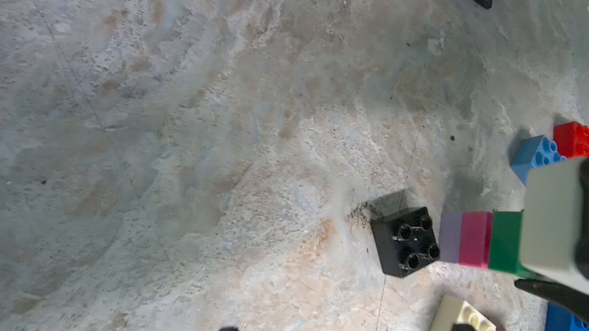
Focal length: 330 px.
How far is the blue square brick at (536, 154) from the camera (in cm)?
25.7
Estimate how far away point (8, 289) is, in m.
0.132
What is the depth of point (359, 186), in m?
0.209
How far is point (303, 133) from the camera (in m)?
0.198
